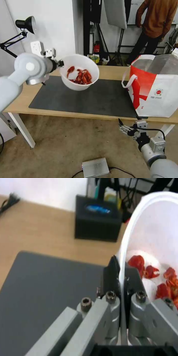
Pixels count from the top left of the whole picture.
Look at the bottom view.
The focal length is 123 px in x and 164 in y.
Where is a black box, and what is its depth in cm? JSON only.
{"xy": [97, 219], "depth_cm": 51.3}
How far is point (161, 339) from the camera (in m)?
0.077
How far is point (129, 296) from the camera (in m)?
0.103
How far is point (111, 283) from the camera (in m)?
0.111
